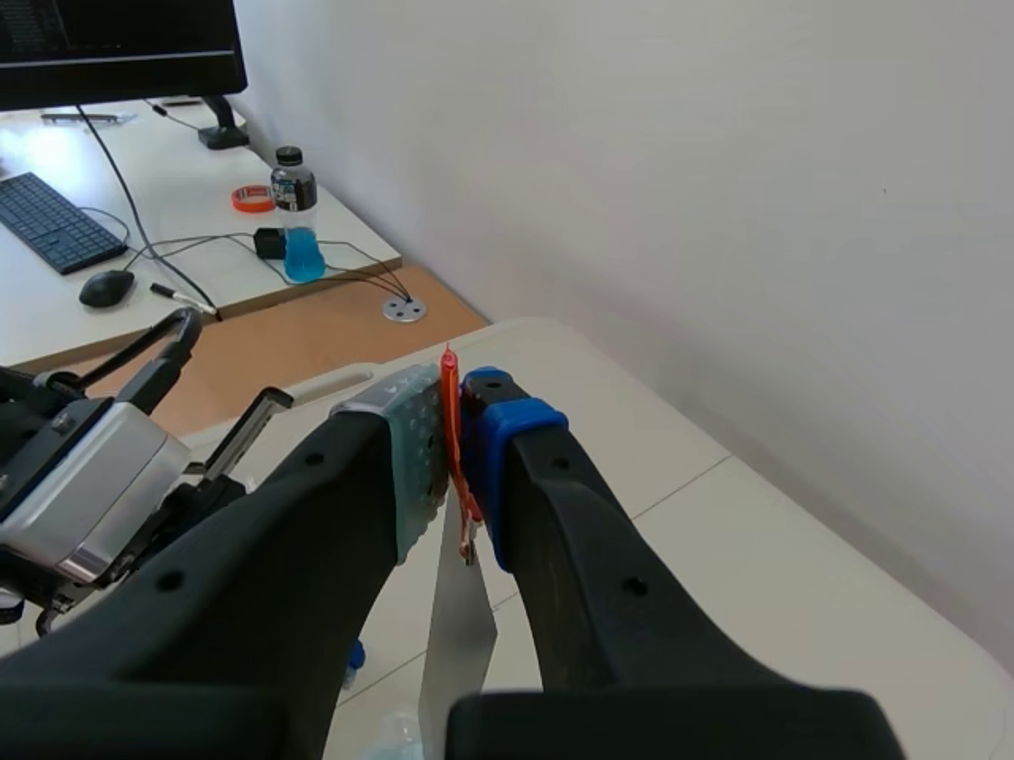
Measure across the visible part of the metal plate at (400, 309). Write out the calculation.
Physical size ≈ 7.3 cm
Edges: (384, 309), (426, 309)
Size in the image = 426 − 384 = 42 px
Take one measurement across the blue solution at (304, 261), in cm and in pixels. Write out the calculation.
Physical size ≈ 9.0 cm
Edges: (304, 228), (304, 281)
Size in the image = 281 − 228 = 53 px
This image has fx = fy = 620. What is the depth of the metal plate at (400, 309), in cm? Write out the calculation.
Depth = focal length × physical size ÷ size in the image = 620 × 7.3 ÷ 42 = 107.8 cm
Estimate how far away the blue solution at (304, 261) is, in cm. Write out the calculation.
Depth = focal length × physical size ÷ size in the image = 620 × 9.0 ÷ 53 = 105.3 cm
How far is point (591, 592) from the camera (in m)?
0.064
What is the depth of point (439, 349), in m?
0.648
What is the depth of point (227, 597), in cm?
6.4
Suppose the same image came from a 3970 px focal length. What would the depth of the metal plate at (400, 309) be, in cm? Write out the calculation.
Depth = focal length × physical size ÷ size in the image = 3970 × 7.3 ÷ 42 = 690.0 cm
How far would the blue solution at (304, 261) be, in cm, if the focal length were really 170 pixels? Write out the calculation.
Depth = focal length × physical size ÷ size in the image = 170 × 9.0 ÷ 53 = 28.9 cm
